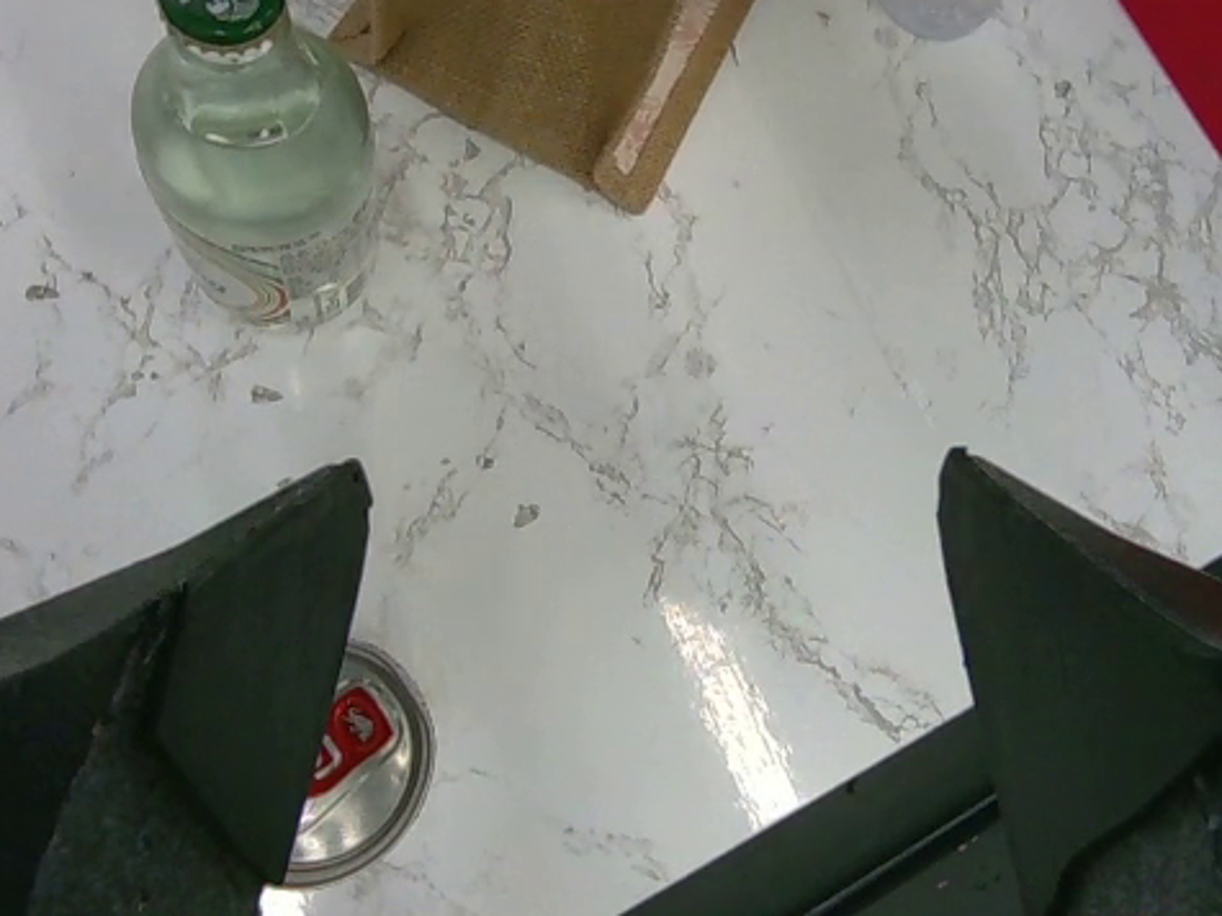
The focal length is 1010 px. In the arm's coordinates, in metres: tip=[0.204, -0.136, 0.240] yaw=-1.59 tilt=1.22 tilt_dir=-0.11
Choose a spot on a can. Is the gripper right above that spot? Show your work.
Can: pixel (374, 765)
Where the gripper would land: (505, 614)
Error right in the picture ≈ -0.042 m
Error up in the picture ≈ -0.050 m
Picture right, in the arm's axes = (cos(yaw), sin(yaw)) = (cos(-1.59), sin(-1.59)) = (-0.019, -1.000)
Picture up, in the arm's axes = (-sin(yaw), cos(yaw)) = (1.000, -0.019)
Move = error right × picture right + error up × picture up = -0.042 × (-0.019, -1.000) + (-0.050) × (1.000, -0.019) = (-0.049, 0.043) m
Goal = tip + move = (0.204, -0.136) + (-0.049, 0.043) = (0.155, -0.093) m
Length of the move = √((-0.049)² + 0.043²) = 0.065 m
Lined up (within 0.02 m)? 0.065 ≥ 0.02, so no
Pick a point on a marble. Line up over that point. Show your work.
Marble: pixel (649, 438)
Where the gripper would land: (505, 614)
Error right in the picture ≈ 0.053 m
Error up in the picture ≈ 0.069 m
Picture right, in the arm's axes = (cos(yaw), sin(yaw)) = (cos(-1.59), sin(-1.59)) = (-0.019, -1.000)
Picture up, in the arm's axes = (-sin(yaw), cos(yaw)) = (1.000, -0.019)
Move = error right × picture right + error up × picture up = 0.053 × (-0.019, -1.000) + 0.069 × (1.000, -0.019) = (0.068, -0.054) m
Goal = tip + move = (0.204, -0.136) + (0.068, -0.054) = (0.272, -0.190) m
Length of the move = √(0.068² + (-0.054)²) = 0.087 m
Lined up before moving (within 0.02 m)? 0.087 ≥ 0.02, so no
